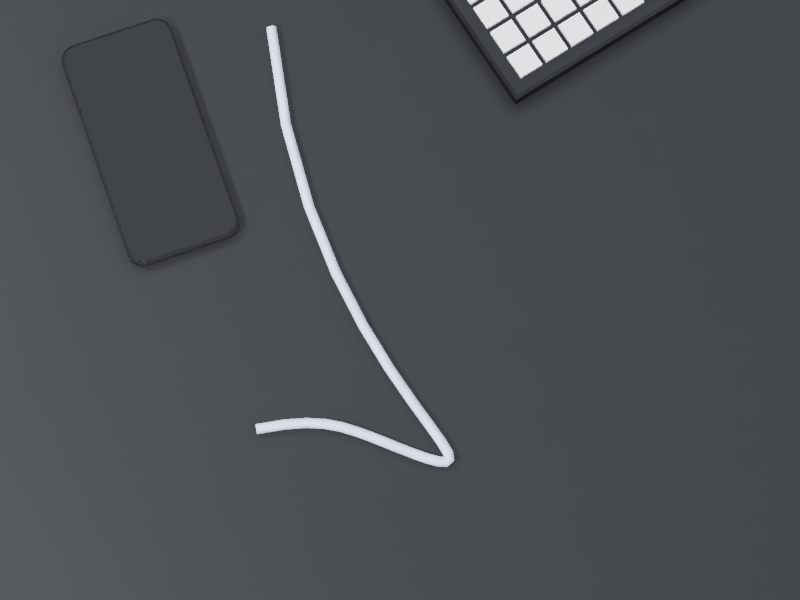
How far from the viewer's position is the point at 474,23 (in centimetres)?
197.2

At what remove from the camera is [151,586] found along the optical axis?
189.9cm

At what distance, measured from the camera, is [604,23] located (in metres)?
1.969

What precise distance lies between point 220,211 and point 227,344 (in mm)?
83

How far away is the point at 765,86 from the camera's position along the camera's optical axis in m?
1.978

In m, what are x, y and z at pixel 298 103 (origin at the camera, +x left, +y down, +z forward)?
(0.063, -0.122, 1.973)

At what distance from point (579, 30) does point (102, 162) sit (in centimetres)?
30.7

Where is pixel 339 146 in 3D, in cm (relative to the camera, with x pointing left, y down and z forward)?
(3.8, -9.5, 196.6)

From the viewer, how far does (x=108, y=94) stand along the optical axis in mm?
1964

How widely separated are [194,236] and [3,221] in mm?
119

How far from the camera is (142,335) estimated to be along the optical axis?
1.936m

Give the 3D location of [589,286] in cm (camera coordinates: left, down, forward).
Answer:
(-11.6, -0.8, 194.6)

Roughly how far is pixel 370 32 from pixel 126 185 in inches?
7.16

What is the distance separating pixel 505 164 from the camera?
1.964m

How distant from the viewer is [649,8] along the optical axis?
197.5 centimetres

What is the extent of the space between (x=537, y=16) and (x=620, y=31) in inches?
2.07

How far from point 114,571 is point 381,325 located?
221 millimetres

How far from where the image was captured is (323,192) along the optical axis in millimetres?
1959
